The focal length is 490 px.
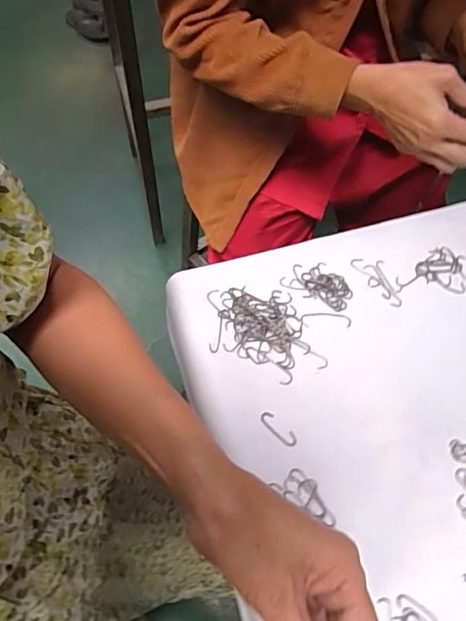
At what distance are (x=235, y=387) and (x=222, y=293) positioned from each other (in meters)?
0.10

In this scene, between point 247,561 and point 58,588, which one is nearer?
point 247,561

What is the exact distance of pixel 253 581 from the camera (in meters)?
0.23

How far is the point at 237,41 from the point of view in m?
0.52

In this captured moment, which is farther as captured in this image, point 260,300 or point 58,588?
point 260,300

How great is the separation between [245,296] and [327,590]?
30.0 cm

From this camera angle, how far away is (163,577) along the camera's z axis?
581 mm

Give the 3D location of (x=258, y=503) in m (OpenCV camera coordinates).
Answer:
(0.013, 0.099, 0.249)

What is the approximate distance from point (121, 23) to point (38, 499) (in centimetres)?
85.3

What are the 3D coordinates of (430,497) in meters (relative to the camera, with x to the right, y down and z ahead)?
(0.168, 0.160, 0.423)

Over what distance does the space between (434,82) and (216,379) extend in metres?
0.35

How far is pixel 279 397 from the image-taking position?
0.45 m

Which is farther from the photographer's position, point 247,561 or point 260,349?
point 260,349

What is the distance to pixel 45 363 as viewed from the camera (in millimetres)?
347

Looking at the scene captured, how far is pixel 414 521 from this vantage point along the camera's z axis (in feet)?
1.36

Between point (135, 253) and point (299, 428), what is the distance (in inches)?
49.55

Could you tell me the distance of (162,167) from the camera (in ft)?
5.22

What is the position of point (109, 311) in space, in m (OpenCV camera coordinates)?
(-0.089, 0.001, 0.345)

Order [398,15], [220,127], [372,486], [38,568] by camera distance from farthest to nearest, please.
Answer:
1. [220,127]
2. [398,15]
3. [372,486]
4. [38,568]

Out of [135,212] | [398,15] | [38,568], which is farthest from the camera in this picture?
[135,212]

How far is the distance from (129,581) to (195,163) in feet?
1.80

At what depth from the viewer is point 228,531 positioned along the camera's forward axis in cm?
23.9

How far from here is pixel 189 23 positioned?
1.732ft
